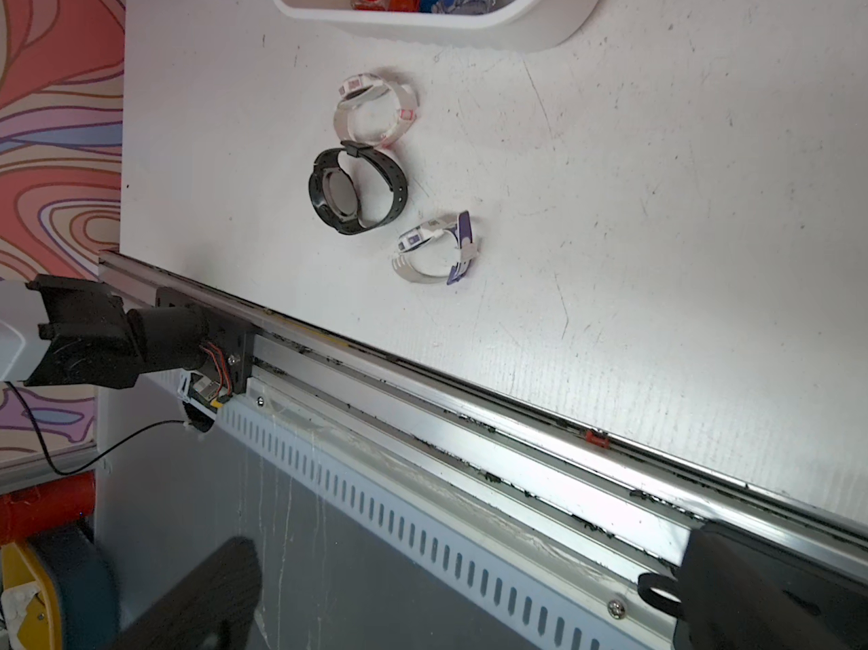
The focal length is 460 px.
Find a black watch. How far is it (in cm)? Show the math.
Pixel: (332, 193)
Edges: (313, 208), (398, 165)
Span in the image = sqrt((398 - 313)^2 + (208 - 165)^2) = 95 px
Physical span: about 6.9 cm
Depth = focal length * physical span / span in the image = 460 * 6.9 / 95 = 33.4 cm
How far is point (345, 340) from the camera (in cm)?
40.9
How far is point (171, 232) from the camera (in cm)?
54.5
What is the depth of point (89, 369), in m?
0.406
